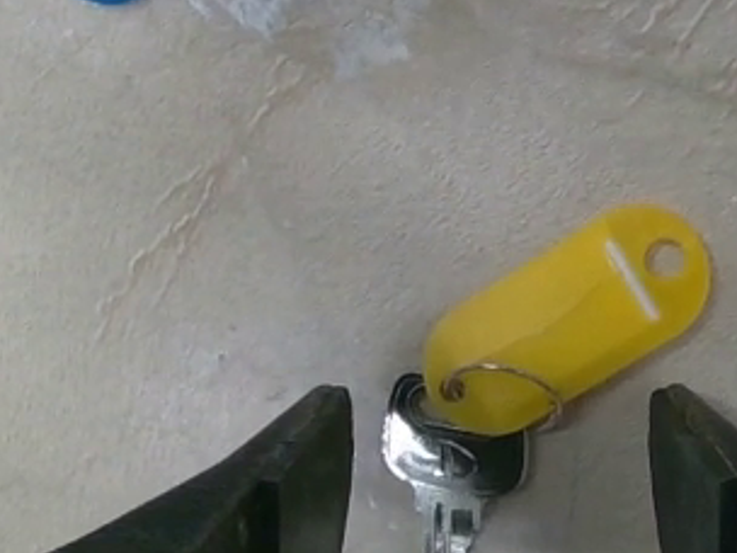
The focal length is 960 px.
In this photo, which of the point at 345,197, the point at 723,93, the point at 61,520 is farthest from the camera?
the point at 61,520

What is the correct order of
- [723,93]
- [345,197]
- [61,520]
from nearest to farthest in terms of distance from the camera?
1. [723,93]
2. [345,197]
3. [61,520]

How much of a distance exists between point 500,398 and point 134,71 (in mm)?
83

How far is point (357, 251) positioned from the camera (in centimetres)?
16.1

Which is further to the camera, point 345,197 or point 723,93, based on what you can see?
point 345,197

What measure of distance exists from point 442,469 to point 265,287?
0.143 ft

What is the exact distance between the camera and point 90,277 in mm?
180

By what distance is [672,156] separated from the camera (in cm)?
14.1

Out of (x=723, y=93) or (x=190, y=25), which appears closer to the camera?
(x=723, y=93)

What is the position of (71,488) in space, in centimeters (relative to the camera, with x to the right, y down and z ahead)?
(-5.6, 4.0, 18.9)

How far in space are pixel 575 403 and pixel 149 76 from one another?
91 mm

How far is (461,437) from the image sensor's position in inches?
6.16

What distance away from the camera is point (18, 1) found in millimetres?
175

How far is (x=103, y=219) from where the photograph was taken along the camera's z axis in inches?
6.96

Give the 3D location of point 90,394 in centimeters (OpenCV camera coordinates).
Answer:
(-5.1, 2.2, 18.4)

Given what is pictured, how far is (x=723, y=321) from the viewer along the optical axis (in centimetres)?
14.3

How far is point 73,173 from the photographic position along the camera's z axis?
17.7cm

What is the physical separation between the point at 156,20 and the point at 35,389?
0.238 feet

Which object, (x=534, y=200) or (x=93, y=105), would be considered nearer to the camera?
(x=534, y=200)

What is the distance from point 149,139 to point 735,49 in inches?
3.88

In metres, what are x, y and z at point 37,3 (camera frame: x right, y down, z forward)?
(-0.056, -0.047, 0.174)

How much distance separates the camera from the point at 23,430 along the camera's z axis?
19.1 centimetres
